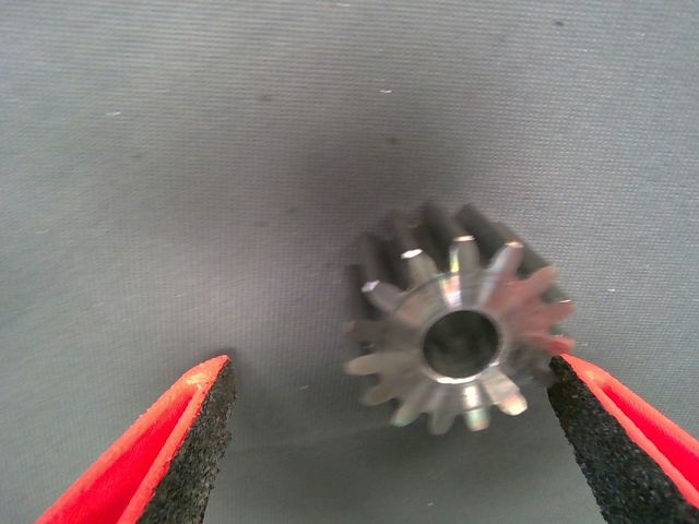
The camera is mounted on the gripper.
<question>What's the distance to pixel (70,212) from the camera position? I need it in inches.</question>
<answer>3.4 in.</answer>
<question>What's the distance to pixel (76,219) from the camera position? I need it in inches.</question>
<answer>3.4 in.</answer>
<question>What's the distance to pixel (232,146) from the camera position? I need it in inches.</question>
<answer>3.3 in.</answer>
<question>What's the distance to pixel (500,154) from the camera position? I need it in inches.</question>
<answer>3.4 in.</answer>
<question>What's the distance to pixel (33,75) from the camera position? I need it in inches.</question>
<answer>3.0 in.</answer>
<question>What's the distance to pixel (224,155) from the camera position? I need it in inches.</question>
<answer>3.3 in.</answer>
